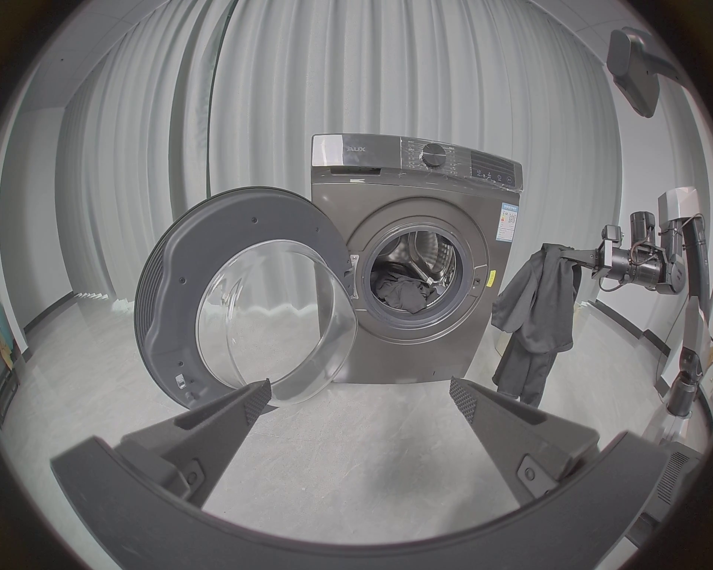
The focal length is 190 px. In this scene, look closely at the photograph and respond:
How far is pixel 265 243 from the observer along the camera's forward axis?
278 millimetres

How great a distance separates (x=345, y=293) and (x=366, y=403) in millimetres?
514

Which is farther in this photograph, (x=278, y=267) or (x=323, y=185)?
(x=323, y=185)

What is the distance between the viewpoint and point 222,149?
784mm

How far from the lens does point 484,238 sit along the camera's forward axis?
48.4 cm

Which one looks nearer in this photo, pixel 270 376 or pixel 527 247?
pixel 270 376

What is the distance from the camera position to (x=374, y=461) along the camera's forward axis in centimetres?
45.4

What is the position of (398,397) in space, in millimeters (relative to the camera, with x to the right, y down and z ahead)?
(163, 436, 677)

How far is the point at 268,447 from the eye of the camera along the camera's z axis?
465 millimetres

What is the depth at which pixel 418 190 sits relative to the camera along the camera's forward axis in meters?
0.436

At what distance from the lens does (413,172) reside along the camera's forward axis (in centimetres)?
41.6

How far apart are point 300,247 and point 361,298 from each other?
0.919 ft

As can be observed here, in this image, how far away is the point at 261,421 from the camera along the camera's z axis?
1.794 feet

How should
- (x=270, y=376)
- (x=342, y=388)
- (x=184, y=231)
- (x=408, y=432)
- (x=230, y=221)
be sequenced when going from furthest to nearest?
(x=342, y=388) → (x=408, y=432) → (x=270, y=376) → (x=230, y=221) → (x=184, y=231)

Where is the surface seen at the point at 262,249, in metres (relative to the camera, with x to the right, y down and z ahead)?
(-0.144, -0.054, 0.276)

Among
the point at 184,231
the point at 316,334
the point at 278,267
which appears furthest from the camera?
the point at 316,334

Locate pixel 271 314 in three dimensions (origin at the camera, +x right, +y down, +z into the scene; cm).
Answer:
(-15.4, 5.3, 33.1)

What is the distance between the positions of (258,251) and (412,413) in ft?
2.339

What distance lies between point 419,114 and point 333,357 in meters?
1.211

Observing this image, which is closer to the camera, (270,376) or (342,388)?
(270,376)

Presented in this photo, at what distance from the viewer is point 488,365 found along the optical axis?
794 millimetres

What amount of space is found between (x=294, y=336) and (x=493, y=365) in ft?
3.109

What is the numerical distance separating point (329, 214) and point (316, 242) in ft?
0.457
